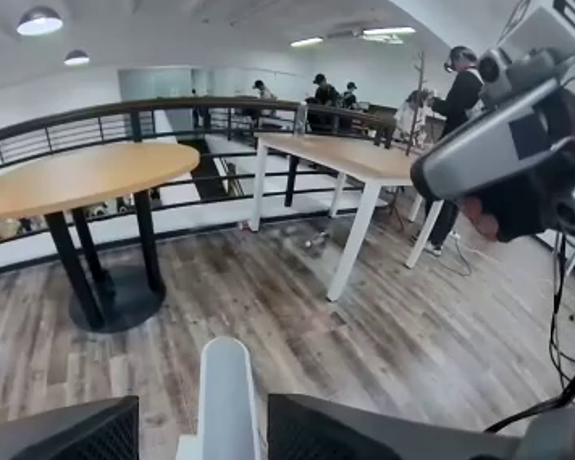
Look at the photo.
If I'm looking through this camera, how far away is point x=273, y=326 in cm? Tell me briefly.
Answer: 117.2 centimeters, roughly.
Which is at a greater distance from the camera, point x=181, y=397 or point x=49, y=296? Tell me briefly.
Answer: Point x=49, y=296, it's more distant.
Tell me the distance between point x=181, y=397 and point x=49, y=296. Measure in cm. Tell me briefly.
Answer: It comes to 106.8 centimeters.
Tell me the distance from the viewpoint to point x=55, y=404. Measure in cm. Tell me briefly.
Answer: Depth: 49.2 centimeters.
